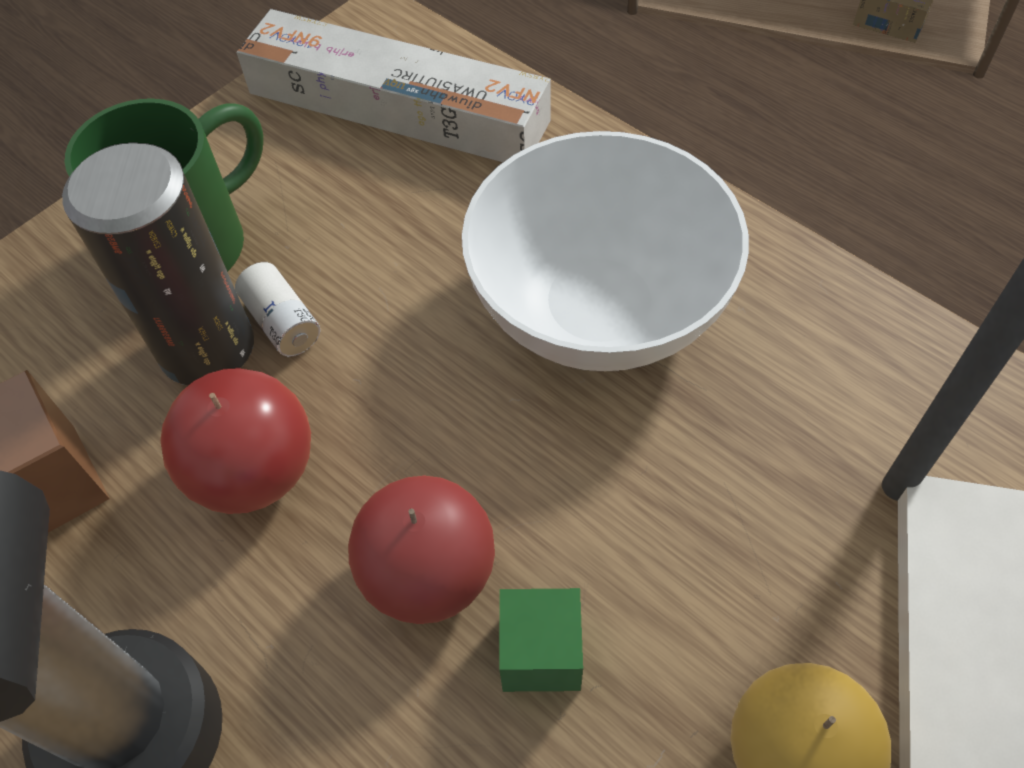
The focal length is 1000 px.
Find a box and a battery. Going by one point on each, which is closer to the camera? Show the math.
Box: pixel (396, 86), depth ≈ 60.8 cm
Battery: pixel (277, 309), depth ≈ 53.3 cm
Compare the depths: 53.3 < 60.8
Closer to the camera: battery
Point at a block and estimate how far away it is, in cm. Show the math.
Location: (540, 640)
Opposite edges: (541, 589), (541, 690)
Size in the image = 690 - 589 = 101 px
Actual size ≈ 4.5 cm
Depth = focal length * actual size / size in the image = 1000 * 4.5 / 101 = 44.6 cm
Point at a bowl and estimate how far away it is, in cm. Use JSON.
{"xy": [604, 249], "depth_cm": 57.4}
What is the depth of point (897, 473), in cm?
47.5
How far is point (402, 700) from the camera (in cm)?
44.8
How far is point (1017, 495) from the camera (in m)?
0.474
